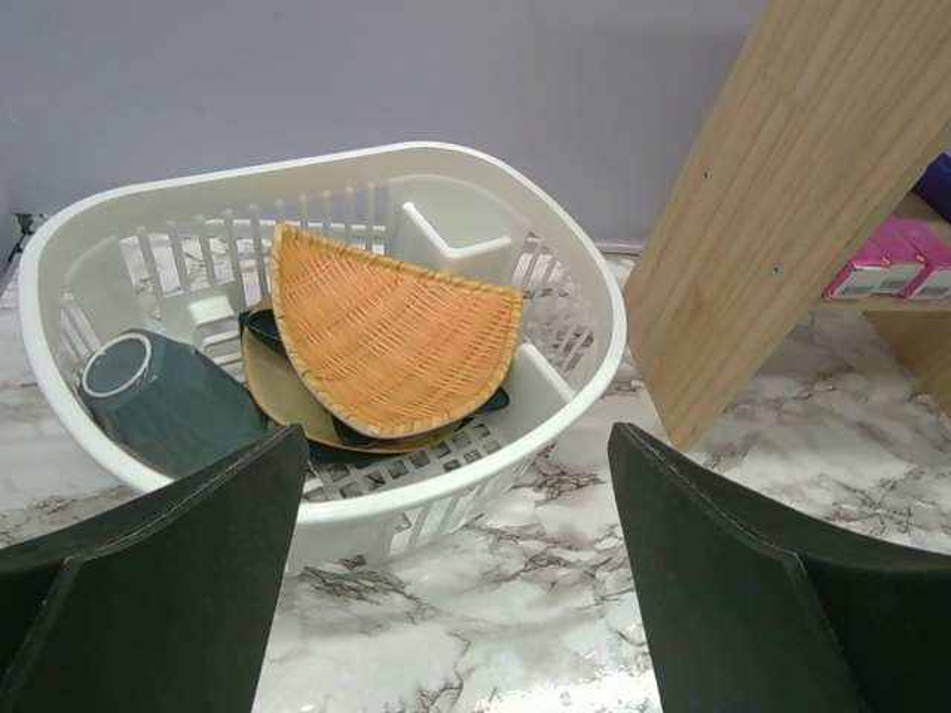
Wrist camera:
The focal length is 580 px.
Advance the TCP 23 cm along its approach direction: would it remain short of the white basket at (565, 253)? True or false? true
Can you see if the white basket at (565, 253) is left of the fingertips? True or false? false
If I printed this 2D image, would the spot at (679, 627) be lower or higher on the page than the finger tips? lower
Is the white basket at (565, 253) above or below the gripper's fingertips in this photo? above
